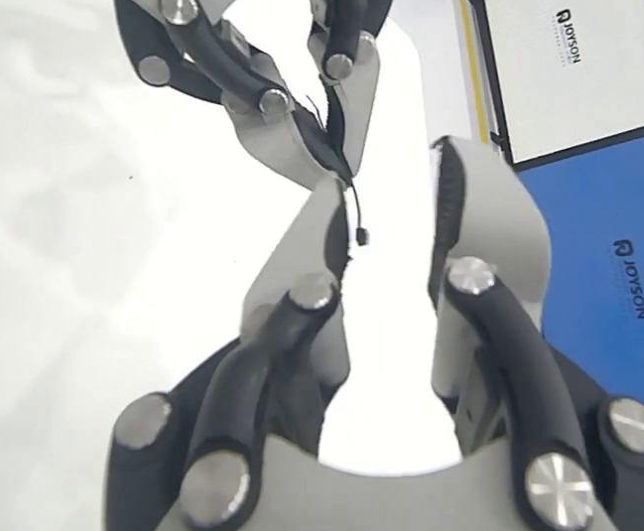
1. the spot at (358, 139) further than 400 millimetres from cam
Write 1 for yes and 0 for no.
0
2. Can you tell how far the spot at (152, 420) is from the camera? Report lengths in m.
About 0.080 metres.
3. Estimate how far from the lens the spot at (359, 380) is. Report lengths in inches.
About 16.5 inches.
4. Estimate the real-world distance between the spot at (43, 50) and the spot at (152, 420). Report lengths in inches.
About 10.5 inches.
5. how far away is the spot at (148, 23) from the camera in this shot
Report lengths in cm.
About 12.3 centimetres.
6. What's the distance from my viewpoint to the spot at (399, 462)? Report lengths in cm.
About 44.3 centimetres.
